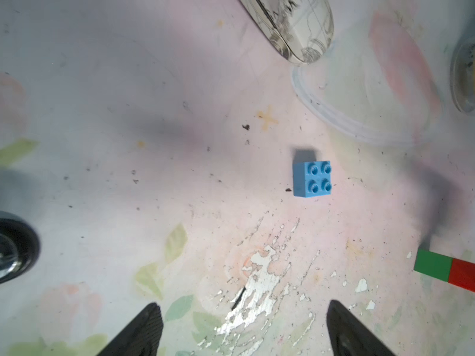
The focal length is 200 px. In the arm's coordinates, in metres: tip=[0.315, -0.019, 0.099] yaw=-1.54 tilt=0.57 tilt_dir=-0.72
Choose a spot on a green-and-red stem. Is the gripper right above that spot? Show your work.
Green-and-red stem: pixel (470, 276)
Going straight down, the gripper lands at: (203, 245)
Error right in the image ≈ 0.311 m
Error up in the image ≈ -0.059 m
Image right, in the arm's axes = (cos(yaw), sin(yaw)) = (cos(-1.54), sin(-1.54)) = (0.031, -1.000)
Image up, in the arm's axes = (-sin(yaw), cos(yaw)) = (1.000, 0.031)
Move = error right × image right + error up × image up = 0.311 × (0.031, -1.000) + (-0.059) × (1.000, 0.031) = (-0.049, -0.313) m
New position = tip + move = (0.315, -0.019) + (-0.049, -0.313) = (0.266, -0.332) m
Distance to move = √((-0.049)² + (-0.313)²) = 0.317 m
Lined up (within 0.02 m)? 0.317 ≥ 0.02, so no
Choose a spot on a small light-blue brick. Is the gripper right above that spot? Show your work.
Small light-blue brick: pixel (312, 178)
Going straight down, the gripper lands at: (203, 245)
Error right in the image ≈ 0.103 m
Error up in the image ≈ 0.054 m
Image right, in the arm's axes = (cos(yaw), sin(yaw)) = (cos(-1.54), sin(-1.54)) = (0.031, -1.000)
Image up, in the arm's axes = (-sin(yaw), cos(yaw)) = (1.000, 0.031)
Move = error right × image right + error up × image up = 0.103 × (0.031, -1.000) + 0.054 × (1.000, 0.031) = (0.057, -0.101) m
New position = tip + move = (0.315, -0.019) + (0.057, -0.101) = (0.372, -0.120) m
Distance to move = √(0.057² + (-0.101)²) = 0.116 m
Lined up (within 0.02 m)? 0.116 ≥ 0.02, so no
